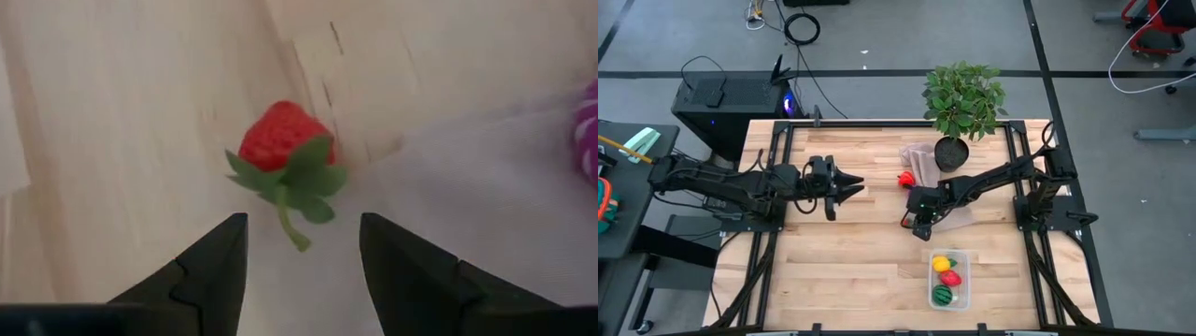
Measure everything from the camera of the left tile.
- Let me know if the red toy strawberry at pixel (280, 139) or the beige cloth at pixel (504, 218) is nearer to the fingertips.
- the red toy strawberry
